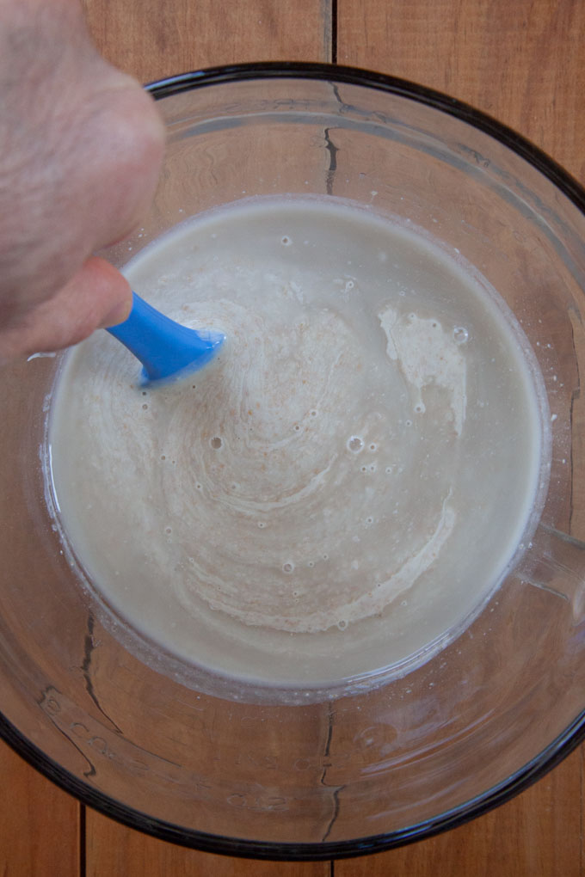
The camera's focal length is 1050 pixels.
Q1. Is the width of the white liquid batter at <302, 447> above 10 centimetres? Yes or no?
A1. Yes

Q2. Work out how far the white liquid batter at <302, 447> is from the blue spatula at <165, 343>. Give it in cm. Leave out the unit.
A2. 6.1

Q3. I want to know how far the white liquid batter at <302, 447> is from the camera. Give it in cm. Leave out the unit.
A3. 37.3

